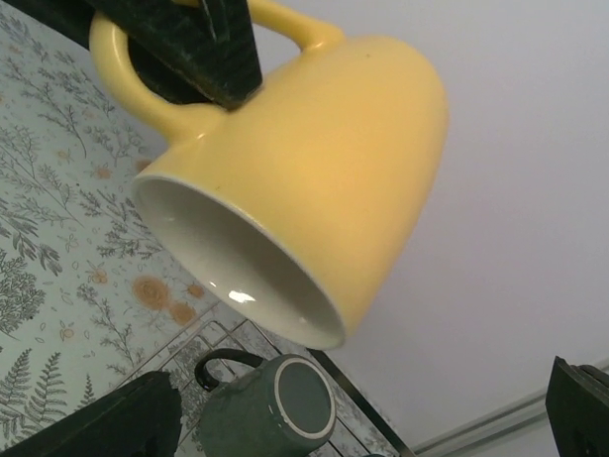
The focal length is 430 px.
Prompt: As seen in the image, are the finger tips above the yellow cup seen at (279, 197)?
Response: No.

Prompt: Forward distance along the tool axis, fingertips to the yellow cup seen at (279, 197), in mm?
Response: About 24 mm along the axis.

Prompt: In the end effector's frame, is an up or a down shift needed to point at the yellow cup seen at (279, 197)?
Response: It's up in the gripper's frame.

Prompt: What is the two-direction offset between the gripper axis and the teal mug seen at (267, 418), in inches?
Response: Shift 3.2 in to the left and 7.7 in down.

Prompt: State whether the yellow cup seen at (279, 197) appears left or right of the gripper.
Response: Looks like left.

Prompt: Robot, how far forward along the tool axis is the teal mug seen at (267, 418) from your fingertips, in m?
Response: Roughly 0.167 m.

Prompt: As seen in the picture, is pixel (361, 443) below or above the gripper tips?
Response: In the picture, pixel (361, 443) is below the gripper tips.

